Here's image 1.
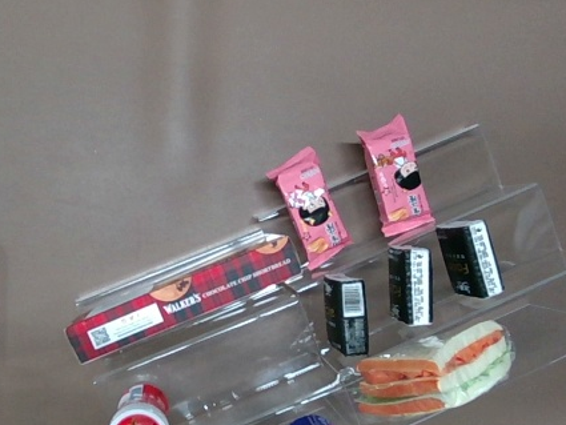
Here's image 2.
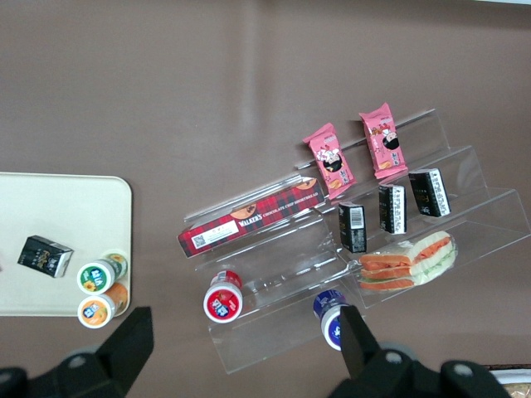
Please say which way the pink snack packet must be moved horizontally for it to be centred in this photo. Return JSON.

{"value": "left"}

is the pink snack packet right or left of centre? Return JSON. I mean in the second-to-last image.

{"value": "right"}

